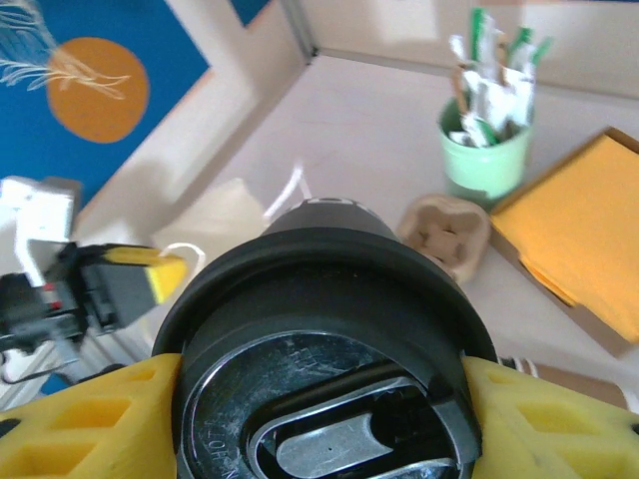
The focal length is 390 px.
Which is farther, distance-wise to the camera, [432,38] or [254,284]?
[432,38]

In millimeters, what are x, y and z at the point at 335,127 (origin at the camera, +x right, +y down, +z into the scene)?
(35, -216, 754)

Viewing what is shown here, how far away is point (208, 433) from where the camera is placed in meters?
0.084

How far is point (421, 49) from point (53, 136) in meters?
0.662

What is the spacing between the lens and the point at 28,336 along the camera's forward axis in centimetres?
29.5

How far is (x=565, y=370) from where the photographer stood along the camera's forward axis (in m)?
0.398

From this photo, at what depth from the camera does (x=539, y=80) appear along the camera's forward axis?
2.168 feet

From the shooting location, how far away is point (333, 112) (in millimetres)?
776

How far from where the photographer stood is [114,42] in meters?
0.617

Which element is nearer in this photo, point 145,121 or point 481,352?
point 481,352

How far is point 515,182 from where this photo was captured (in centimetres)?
50.3

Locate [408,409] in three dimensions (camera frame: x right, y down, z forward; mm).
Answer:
(19, 35, 80)

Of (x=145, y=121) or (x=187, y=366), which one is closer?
(x=187, y=366)

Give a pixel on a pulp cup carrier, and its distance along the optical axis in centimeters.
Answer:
[444, 232], 53.1 centimeters

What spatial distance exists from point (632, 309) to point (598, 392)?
0.108 meters

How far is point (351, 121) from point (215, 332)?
0.718 meters

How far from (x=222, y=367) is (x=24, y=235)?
0.921ft

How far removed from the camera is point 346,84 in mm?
804
